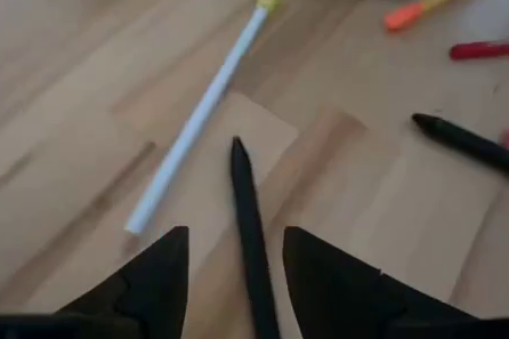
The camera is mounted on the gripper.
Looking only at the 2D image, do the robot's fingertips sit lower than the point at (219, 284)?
no
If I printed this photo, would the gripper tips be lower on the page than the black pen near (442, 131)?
yes
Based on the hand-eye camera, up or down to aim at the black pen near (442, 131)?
up
